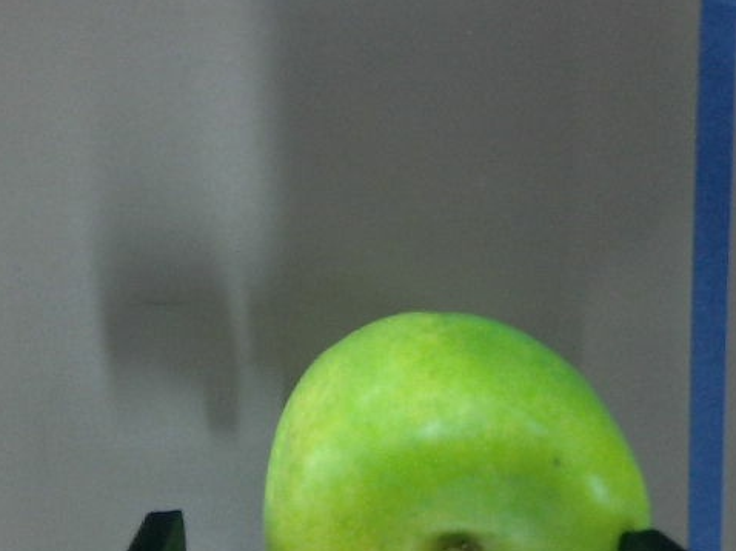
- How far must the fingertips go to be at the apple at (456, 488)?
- 0.038 m
